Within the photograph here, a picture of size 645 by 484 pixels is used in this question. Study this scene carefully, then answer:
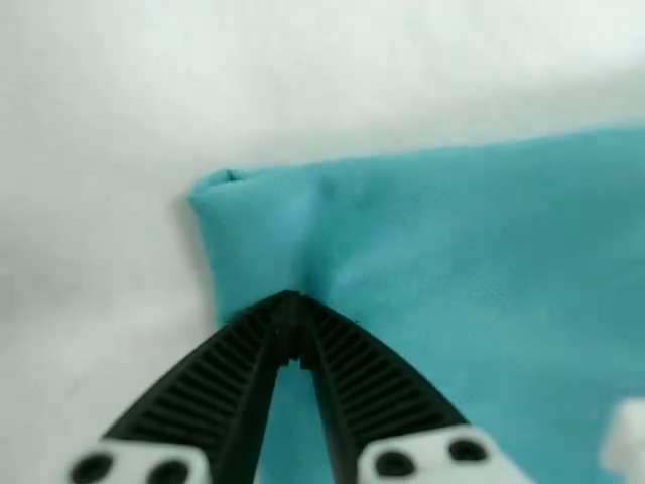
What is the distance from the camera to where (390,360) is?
10.1cm

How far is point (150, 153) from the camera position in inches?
4.80

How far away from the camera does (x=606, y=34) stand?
11.7 cm

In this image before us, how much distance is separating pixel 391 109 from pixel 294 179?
3.2 centimetres

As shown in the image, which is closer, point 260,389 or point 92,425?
point 260,389

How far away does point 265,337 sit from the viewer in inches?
4.32

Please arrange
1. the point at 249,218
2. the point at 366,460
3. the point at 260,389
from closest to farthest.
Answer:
the point at 366,460, the point at 260,389, the point at 249,218

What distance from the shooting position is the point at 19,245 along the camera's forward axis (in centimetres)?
12.8

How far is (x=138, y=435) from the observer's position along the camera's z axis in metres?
0.081

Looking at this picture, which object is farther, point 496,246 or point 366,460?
point 496,246

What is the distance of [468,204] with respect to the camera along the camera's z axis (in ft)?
0.418

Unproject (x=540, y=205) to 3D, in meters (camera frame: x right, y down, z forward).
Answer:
(0.061, -0.010, 0.129)

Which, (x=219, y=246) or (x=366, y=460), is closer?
(x=366, y=460)

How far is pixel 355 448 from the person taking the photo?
0.261 feet

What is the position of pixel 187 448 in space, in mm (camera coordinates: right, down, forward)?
(-22, 34, 76)

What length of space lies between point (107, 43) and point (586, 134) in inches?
4.98

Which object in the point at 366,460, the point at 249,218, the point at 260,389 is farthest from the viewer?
the point at 249,218

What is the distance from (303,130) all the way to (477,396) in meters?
0.102

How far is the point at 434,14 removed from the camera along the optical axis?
0.379 ft

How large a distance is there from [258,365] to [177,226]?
0.049 meters

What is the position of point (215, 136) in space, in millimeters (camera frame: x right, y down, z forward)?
(-29, -28, 121)

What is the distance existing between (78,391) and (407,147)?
122 mm
